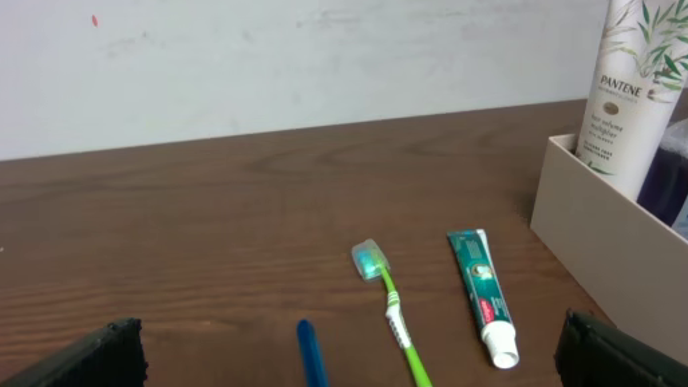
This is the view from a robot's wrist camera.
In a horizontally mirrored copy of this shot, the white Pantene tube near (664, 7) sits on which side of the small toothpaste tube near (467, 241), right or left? left
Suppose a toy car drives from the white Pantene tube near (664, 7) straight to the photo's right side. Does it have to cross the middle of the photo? no
